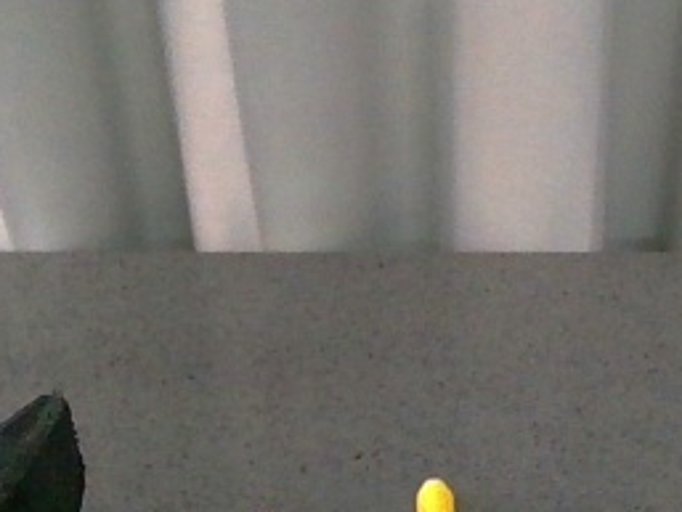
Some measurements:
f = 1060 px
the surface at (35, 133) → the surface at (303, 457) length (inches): 10.7
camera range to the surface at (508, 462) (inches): 19.2
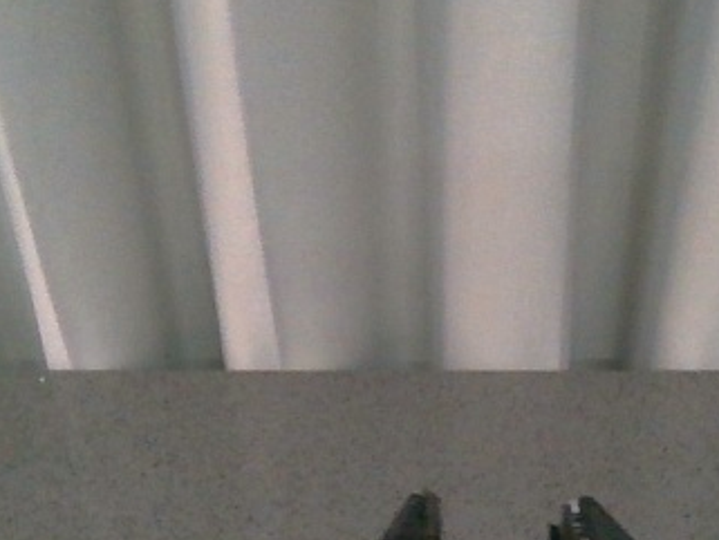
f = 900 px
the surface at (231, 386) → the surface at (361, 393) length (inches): 3.6
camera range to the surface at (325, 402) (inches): 23.7
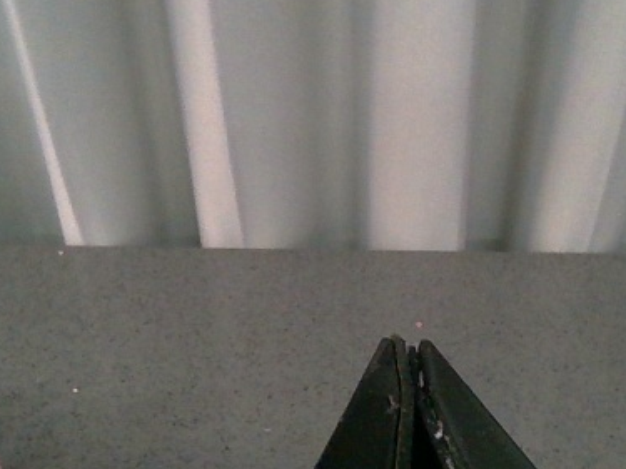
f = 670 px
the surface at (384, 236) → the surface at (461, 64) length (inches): 7.3
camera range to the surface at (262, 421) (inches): 17.7
